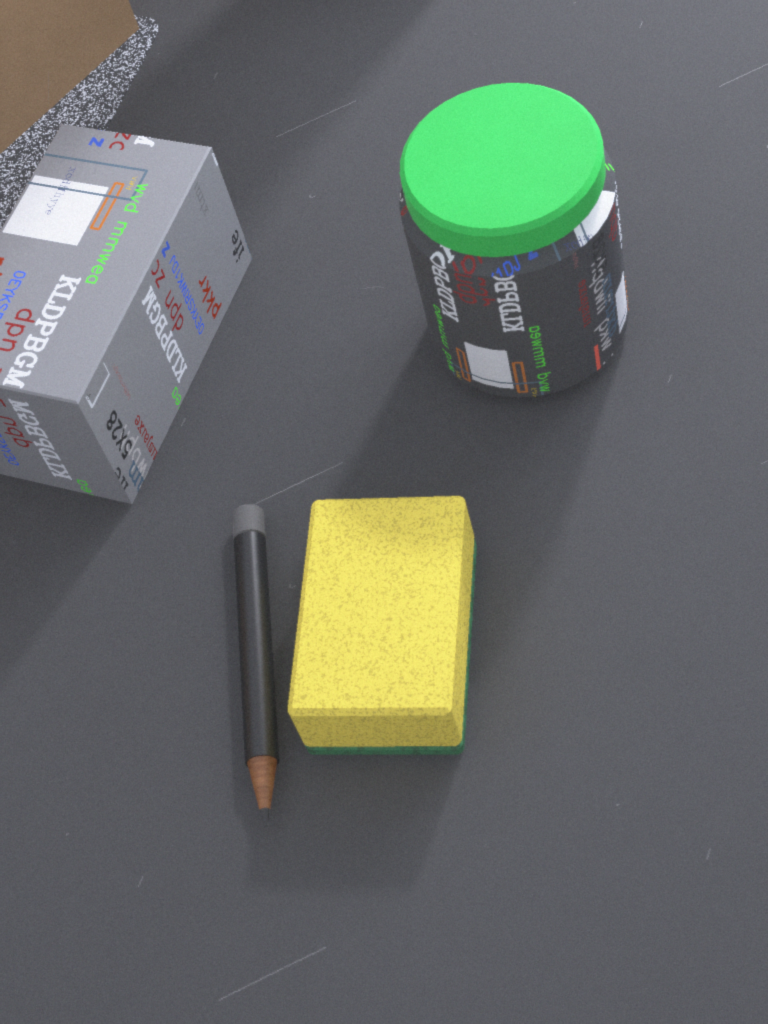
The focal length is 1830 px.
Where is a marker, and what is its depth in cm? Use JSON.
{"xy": [256, 653], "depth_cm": 66.2}
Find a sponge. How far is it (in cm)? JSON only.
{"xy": [385, 627], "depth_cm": 63.3}
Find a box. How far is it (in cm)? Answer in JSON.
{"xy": [109, 304], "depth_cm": 68.7}
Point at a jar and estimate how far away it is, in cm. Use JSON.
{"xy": [515, 238], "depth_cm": 63.6}
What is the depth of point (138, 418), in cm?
71.2
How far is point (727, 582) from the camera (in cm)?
65.8
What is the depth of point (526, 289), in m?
0.655
